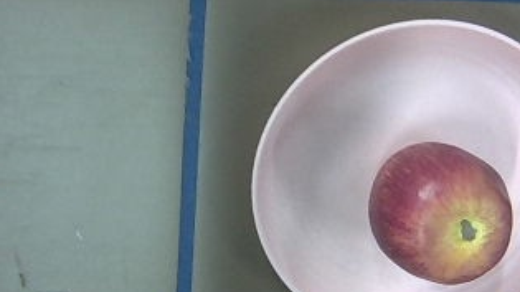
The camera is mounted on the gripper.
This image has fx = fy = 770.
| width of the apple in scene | 77 millimeters |
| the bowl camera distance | 455 millimeters |
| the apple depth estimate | 407 millimeters |
